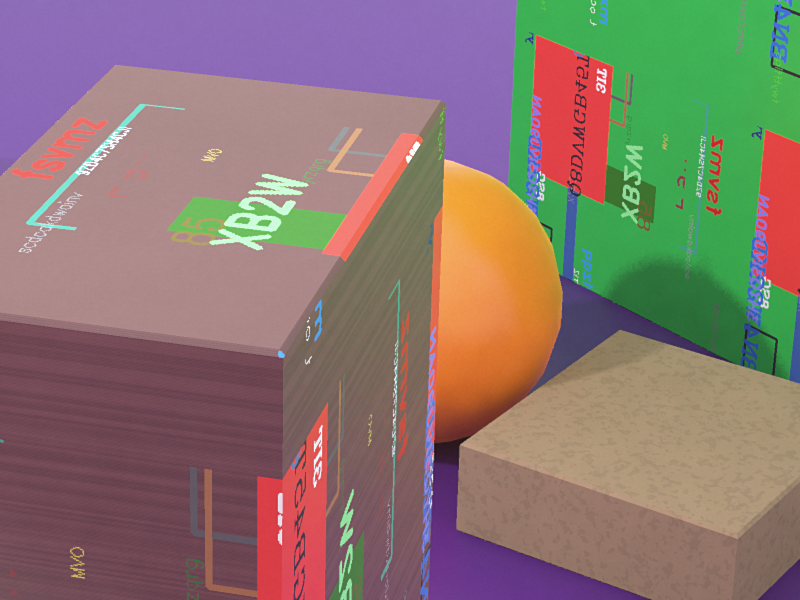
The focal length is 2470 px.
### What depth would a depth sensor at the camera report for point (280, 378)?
Roughly 0.336 m.

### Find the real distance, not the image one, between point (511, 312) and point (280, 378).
Roughly 0.284 m.

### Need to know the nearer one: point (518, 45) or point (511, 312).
Point (511, 312).

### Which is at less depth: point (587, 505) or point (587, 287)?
Point (587, 505).

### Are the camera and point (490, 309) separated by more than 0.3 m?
Yes.

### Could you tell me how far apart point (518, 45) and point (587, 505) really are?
Roughly 0.197 m.

